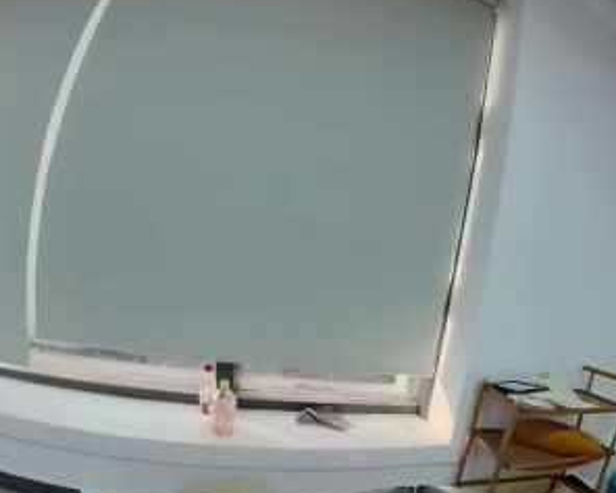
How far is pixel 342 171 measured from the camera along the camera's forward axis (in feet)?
4.591

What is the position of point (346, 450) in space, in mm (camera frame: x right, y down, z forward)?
(111, 819, 1111)

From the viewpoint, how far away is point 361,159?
1406 mm

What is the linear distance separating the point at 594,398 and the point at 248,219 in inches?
71.00

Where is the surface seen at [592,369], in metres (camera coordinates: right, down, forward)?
(1.457, 0.590, 1.103)

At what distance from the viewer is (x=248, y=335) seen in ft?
4.419

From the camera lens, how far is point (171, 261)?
4.446ft

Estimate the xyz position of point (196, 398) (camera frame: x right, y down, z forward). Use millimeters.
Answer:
(-557, 672, 1413)

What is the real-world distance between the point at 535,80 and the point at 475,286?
41.78 inches

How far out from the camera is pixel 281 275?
4.481ft

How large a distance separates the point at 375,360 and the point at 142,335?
102.8cm

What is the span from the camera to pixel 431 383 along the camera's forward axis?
1.378m

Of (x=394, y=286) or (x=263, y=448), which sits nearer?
(x=263, y=448)

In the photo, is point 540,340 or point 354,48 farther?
point 354,48

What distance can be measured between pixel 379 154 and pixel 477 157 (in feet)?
1.619

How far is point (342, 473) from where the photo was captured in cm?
108.5

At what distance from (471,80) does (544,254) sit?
0.982 metres

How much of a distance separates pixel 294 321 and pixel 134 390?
0.854m

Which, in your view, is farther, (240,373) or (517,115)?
(240,373)

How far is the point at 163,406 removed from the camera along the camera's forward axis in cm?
136.5

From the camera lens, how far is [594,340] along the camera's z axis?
3.784ft
